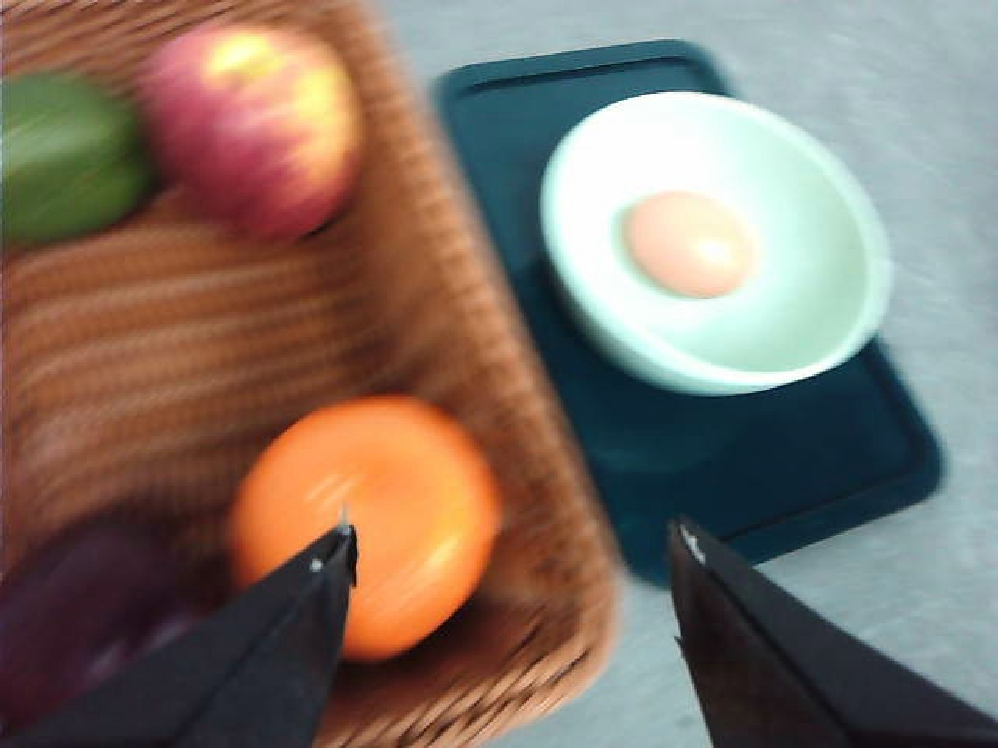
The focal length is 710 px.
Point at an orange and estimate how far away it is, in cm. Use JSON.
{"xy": [390, 455], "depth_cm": 21.0}
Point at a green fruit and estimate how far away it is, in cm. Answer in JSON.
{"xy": [78, 164], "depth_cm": 25.1}
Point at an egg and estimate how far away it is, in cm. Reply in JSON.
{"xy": [691, 245], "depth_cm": 34.0}
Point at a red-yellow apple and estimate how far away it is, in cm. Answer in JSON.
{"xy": [251, 105], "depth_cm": 23.9}
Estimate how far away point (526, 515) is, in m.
0.233
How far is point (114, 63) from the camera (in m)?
0.283
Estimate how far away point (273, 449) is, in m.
0.215
